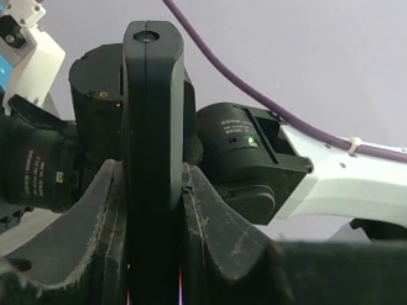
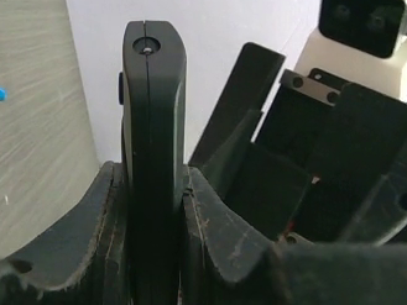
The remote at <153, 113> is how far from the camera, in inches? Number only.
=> 3.8
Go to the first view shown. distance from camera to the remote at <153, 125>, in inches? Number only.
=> 3.9
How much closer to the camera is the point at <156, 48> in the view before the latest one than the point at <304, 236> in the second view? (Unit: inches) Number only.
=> 6.3
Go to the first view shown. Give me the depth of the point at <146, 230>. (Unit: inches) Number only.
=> 4.3
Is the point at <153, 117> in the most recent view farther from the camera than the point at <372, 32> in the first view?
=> No.
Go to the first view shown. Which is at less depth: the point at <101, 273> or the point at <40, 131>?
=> point at <101, 273>
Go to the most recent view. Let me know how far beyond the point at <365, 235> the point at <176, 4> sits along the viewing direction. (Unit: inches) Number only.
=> 21.3
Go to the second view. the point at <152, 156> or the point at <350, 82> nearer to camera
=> point at <152, 156>
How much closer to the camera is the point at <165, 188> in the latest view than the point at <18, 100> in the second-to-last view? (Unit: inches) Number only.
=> 8.4
